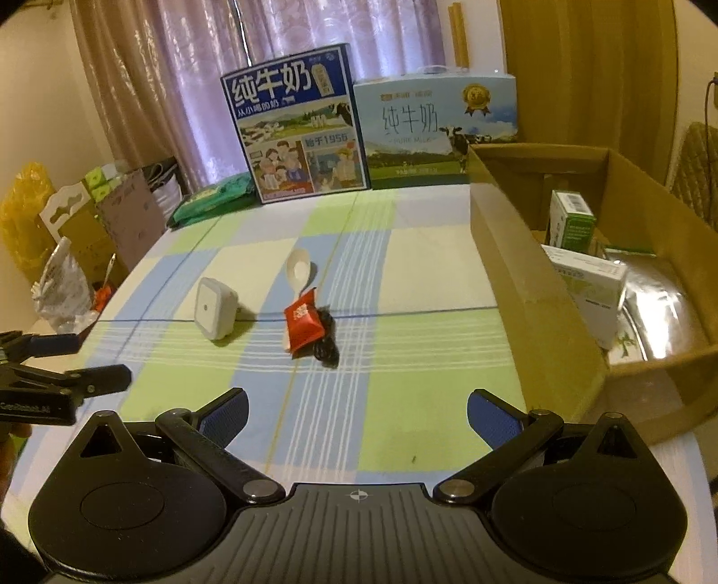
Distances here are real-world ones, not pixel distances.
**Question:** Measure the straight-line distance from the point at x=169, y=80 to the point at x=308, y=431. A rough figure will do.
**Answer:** About 173 centimetres.

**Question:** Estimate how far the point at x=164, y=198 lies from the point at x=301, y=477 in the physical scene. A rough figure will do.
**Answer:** About 155 centimetres.

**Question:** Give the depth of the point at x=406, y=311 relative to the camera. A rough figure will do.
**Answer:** About 36 centimetres.

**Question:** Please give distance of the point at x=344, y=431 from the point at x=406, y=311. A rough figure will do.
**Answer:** About 15 centimetres.

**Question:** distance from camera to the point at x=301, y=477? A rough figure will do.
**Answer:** About 24 centimetres.

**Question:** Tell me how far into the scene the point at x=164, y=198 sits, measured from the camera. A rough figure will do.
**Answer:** About 134 centimetres.

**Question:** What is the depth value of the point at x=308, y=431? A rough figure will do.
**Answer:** About 27 centimetres.

